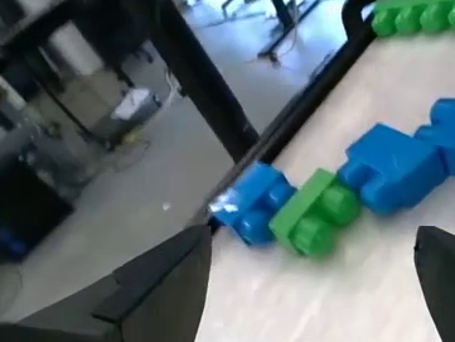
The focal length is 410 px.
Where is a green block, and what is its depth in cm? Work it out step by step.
Position in the image: (320, 208)
Edges: (289, 248), (344, 187)
Size in pixels = √((344 - 289)² + (248 - 187)²) = 82 px
Actual size ≈ 6.2 cm
Depth = focal length × actual size / size in pixels = 410 × 6.2 / 82 = 31.0 cm
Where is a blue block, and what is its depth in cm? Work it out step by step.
Position in the image: (393, 169)
Edges: (360, 137), (422, 199)
Size in pixels = √((422 - 360)² + (199 - 137)²) = 88 px
Actual size ≈ 6.8 cm
Depth = focal length × actual size / size in pixels = 410 × 6.8 / 88 = 31.7 cm
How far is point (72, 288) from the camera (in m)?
2.039
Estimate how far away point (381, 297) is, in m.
0.266
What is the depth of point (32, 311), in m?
2.063
